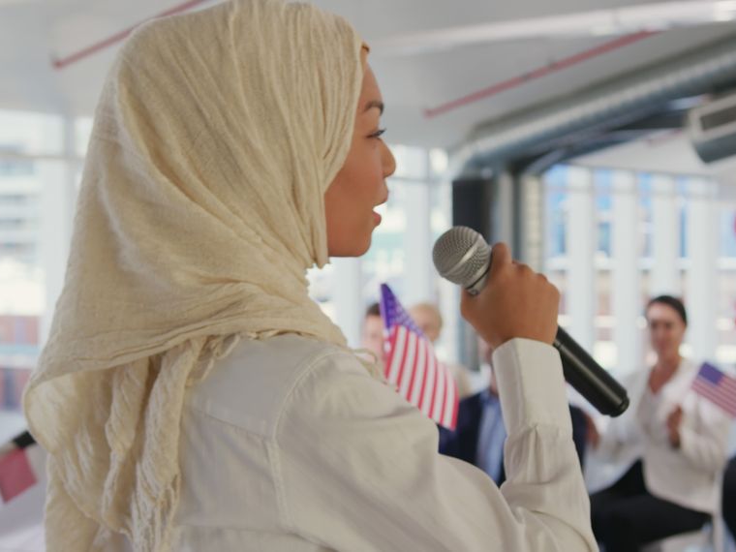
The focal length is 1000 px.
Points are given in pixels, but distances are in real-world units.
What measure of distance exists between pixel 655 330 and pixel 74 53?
4.88 m

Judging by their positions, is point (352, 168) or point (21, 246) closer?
point (352, 168)

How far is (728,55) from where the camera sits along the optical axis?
706 centimetres

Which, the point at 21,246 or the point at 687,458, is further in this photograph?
the point at 21,246

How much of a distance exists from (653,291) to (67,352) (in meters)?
16.6

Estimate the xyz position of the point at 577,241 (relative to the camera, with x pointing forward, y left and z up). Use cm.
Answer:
(1491, -314, 52)

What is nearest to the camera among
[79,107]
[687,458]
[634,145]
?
[687,458]

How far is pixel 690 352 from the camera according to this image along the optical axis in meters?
16.2

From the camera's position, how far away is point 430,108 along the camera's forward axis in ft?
33.3

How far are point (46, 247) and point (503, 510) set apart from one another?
903 cm

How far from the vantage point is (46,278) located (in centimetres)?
927

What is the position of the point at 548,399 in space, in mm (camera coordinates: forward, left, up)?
(994, -180, -123)

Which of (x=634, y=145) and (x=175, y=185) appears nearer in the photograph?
(x=175, y=185)

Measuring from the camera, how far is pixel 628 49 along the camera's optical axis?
8009 mm

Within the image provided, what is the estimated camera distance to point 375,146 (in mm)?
1053

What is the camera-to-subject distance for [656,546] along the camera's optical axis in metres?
4.39

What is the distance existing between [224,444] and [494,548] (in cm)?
25

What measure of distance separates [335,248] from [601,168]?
46.7 feet

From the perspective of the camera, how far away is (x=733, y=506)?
5.10 m

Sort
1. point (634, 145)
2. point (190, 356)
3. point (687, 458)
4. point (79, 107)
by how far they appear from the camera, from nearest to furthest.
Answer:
point (190, 356)
point (687, 458)
point (79, 107)
point (634, 145)

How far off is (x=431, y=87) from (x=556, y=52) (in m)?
1.49

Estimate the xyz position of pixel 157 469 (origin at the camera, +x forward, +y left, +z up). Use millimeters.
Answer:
(915, 191, -175)

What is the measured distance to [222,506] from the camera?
0.88 metres
